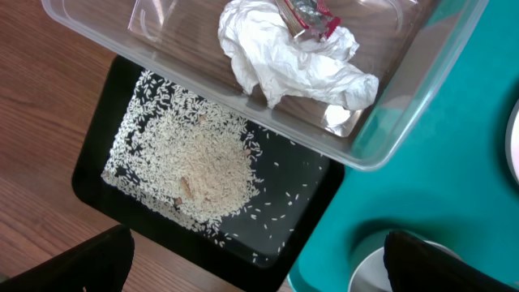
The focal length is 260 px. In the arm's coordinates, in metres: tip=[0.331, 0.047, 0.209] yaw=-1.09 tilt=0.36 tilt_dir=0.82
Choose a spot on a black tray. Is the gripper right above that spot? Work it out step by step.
Black tray: pixel (258, 276)
Going straight down, the gripper lands at: (282, 154)
Error right in the image ≈ -0.026 m
Error up in the image ≈ -0.151 m
Image right, in the arm's axes = (cos(yaw), sin(yaw)) = (cos(-1.09), sin(-1.09)) = (0.462, -0.887)
Image up, in the arm's axes = (-sin(yaw), cos(yaw)) = (0.887, 0.462)
Move = error right * image right + error up * image up = -0.026 * (0.462, -0.887) + (-0.151) * (0.887, 0.462) = (-0.146, -0.047) m
Target = tip + move = (0.331, 0.047) + (-0.146, -0.047) = (0.185, 0.000) m
Distance to move = sqrt((-0.146)^2 + (-0.047)^2) = 0.153 m
Lined up (within 0.02 m)? 0.153 >= 0.02, so no
